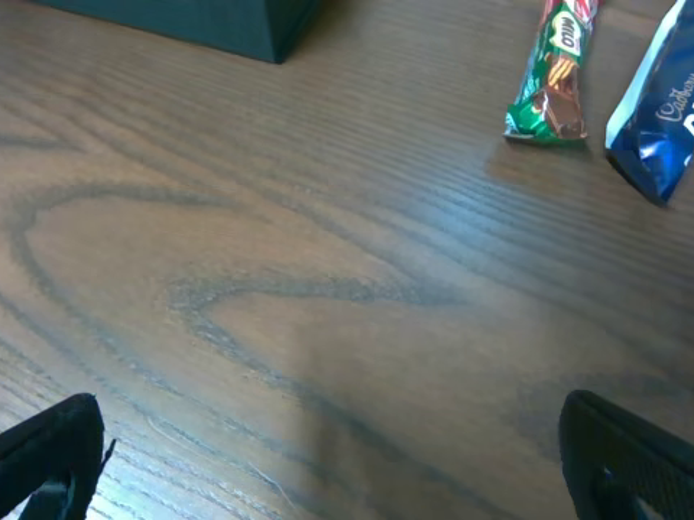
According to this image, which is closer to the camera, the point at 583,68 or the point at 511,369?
the point at 511,369

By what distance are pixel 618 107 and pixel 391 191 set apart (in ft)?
0.377

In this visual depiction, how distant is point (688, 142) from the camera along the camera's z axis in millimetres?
191

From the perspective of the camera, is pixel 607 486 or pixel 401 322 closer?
pixel 607 486

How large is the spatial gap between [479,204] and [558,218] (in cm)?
3.4

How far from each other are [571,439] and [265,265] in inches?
5.23

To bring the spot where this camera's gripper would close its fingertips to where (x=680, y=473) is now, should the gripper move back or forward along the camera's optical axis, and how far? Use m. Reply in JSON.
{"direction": "back", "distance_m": 0.028}

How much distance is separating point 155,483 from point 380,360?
9.1 cm

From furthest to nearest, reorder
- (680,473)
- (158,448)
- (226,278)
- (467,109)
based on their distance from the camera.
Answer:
(467,109), (226,278), (158,448), (680,473)

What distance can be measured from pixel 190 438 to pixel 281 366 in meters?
0.041

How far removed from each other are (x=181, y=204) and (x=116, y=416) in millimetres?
93

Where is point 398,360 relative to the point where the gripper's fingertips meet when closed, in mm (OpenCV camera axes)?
(24, 4, 84)

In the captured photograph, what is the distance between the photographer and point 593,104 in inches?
9.14

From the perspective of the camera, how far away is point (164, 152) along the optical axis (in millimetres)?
222

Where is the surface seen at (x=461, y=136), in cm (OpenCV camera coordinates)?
(5.4, -5.8, 22.4)

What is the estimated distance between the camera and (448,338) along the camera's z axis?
182 millimetres

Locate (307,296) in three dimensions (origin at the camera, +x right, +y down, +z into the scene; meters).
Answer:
(-0.016, 0.015, 0.190)

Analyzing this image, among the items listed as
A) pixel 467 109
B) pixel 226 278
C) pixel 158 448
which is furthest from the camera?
pixel 467 109

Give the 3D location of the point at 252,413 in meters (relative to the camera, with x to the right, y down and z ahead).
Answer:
(-0.035, 0.056, 0.170)

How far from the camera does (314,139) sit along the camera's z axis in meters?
0.224

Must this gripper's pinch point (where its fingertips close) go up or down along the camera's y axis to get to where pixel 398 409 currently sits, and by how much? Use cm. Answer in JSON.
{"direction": "down", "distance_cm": 2.0}

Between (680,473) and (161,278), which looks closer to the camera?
(680,473)

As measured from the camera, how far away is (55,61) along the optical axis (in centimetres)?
24.9

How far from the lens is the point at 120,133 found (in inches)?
8.93

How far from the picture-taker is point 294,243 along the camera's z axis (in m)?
0.200

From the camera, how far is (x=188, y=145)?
0.223m

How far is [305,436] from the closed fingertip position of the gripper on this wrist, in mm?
78
